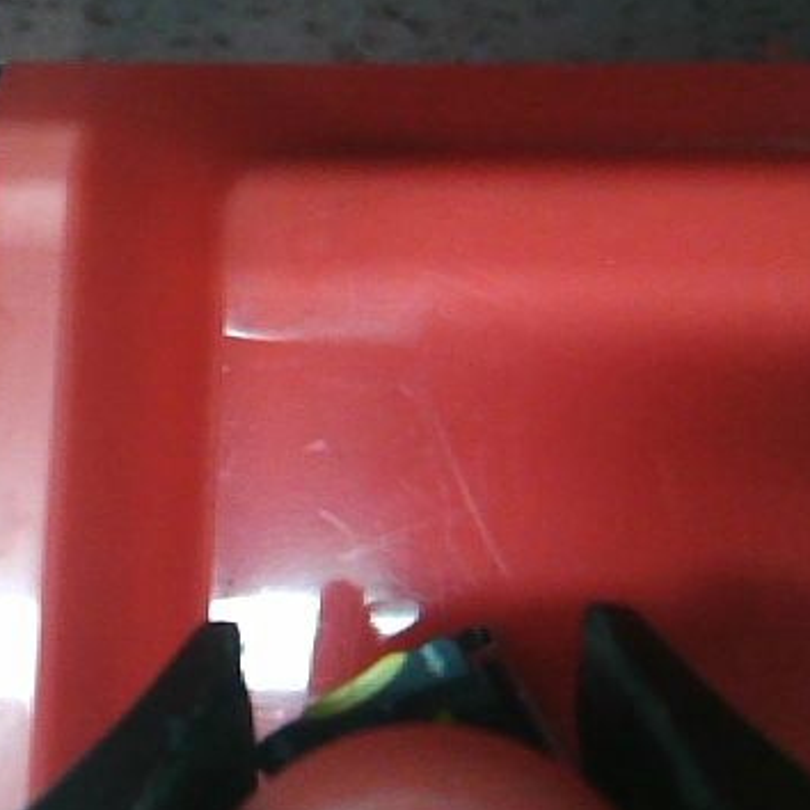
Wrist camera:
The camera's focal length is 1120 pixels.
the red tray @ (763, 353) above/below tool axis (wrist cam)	2 centimeters up.
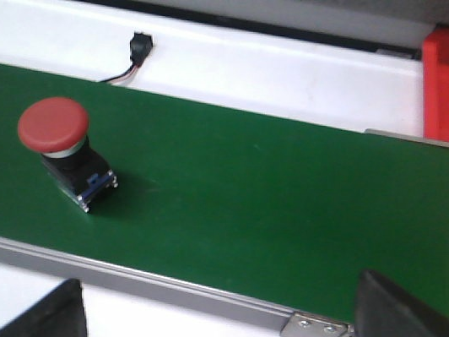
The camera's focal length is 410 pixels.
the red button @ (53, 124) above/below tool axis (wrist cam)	3 centimeters up.
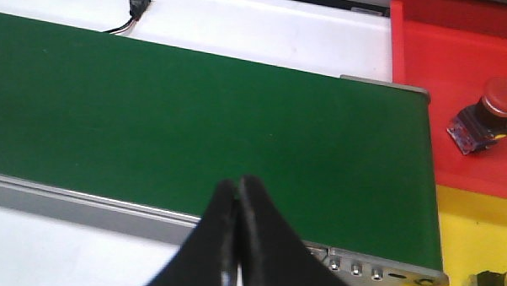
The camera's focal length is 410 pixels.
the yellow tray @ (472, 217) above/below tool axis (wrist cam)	15 centimeters down.
